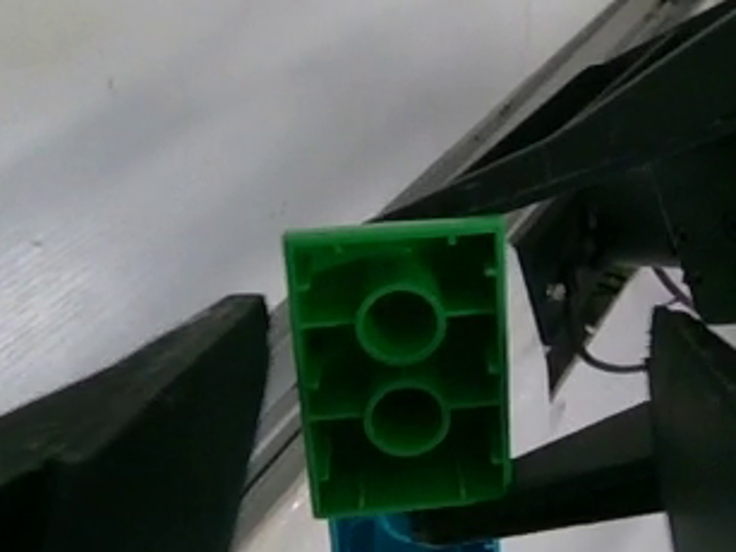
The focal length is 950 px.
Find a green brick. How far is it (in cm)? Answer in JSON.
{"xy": [396, 306], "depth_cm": 14.3}
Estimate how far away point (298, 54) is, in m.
0.39
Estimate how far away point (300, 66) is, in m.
0.39
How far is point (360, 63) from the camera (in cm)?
42.4
